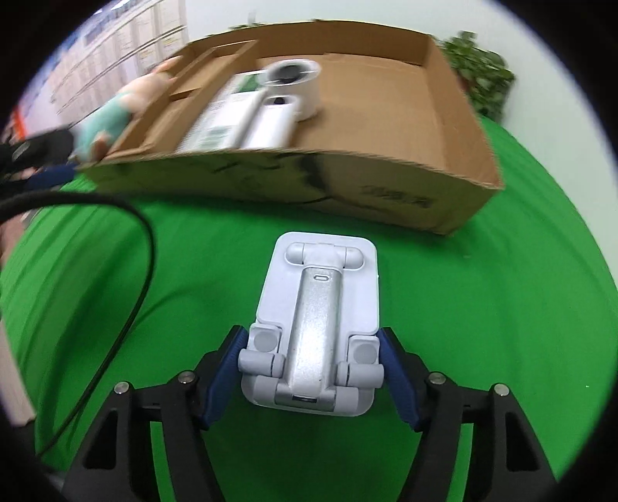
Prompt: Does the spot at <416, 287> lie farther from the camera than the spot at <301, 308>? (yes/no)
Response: yes

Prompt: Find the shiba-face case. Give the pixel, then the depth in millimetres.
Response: I can't see the shiba-face case here.

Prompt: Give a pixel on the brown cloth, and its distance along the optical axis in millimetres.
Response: This image doesn't seem to have a brown cloth in it.

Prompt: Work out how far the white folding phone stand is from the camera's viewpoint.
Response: roughly 110 mm

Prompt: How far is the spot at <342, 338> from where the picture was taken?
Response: roughly 114 mm

